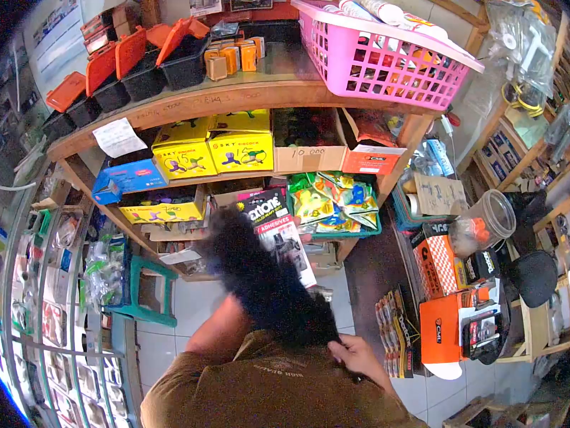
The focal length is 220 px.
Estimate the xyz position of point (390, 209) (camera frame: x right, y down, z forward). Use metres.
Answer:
(0.390, -0.018, 0.748)

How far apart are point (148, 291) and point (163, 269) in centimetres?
18.6

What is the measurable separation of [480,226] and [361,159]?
0.451m

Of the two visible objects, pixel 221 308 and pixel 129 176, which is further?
pixel 129 176

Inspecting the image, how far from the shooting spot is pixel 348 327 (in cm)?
122.8

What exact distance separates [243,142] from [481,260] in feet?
2.366

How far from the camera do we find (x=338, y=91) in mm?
296

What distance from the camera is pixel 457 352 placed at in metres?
0.358

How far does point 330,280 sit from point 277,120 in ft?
3.263

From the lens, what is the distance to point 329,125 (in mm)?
647

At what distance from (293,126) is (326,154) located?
18.5 centimetres

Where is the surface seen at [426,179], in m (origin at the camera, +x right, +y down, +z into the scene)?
(0.455, -0.113, 0.595)

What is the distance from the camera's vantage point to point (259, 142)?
0.494 m

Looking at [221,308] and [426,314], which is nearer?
[221,308]

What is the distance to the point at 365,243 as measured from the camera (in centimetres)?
104.4

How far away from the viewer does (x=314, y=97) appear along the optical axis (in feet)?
1.186

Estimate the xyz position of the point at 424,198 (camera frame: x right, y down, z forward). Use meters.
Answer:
(0.428, -0.048, 0.575)

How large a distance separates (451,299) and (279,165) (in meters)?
0.621

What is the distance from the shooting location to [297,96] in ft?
1.184

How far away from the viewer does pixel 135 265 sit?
948mm
